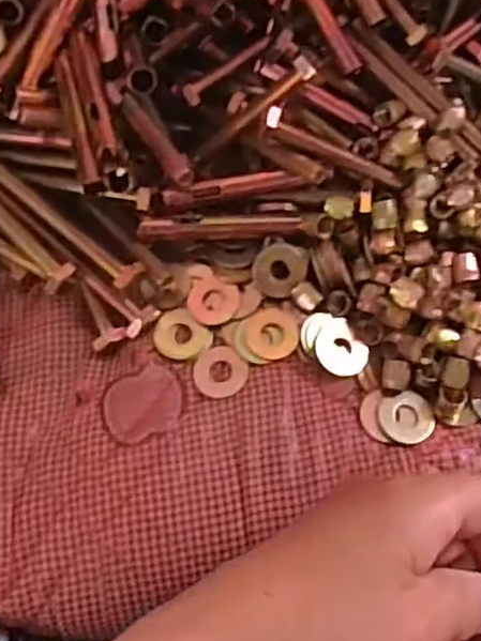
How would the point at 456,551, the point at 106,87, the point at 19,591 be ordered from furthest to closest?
the point at 106,87 → the point at 19,591 → the point at 456,551

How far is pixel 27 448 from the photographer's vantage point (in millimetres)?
313

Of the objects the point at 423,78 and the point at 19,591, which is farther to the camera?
the point at 423,78

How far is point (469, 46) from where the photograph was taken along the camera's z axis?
348 mm

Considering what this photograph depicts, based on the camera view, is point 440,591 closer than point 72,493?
Yes

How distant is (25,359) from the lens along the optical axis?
0.33m

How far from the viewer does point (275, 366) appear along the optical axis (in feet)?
1.05

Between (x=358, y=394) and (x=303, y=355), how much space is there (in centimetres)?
3.0

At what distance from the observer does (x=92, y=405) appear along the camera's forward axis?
316mm

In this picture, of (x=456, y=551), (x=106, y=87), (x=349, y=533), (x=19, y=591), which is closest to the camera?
(x=349, y=533)

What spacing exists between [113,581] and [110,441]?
5.5 centimetres

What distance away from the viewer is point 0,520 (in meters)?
0.30

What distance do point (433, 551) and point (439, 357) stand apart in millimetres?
104

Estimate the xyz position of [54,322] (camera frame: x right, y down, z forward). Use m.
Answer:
(-0.087, 0.001, 0.335)

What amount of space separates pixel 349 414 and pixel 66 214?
6.25 inches

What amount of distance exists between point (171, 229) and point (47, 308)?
0.229 ft

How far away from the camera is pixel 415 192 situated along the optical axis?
32.6 centimetres

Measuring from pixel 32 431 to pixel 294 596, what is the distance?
15.4 centimetres

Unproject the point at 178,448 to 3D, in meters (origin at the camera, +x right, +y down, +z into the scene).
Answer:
(-0.026, 0.054, 0.306)

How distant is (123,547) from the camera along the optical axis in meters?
0.30

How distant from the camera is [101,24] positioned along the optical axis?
32.9cm

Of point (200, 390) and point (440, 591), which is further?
point (200, 390)

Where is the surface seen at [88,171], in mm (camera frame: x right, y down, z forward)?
(-64, -63, 297)
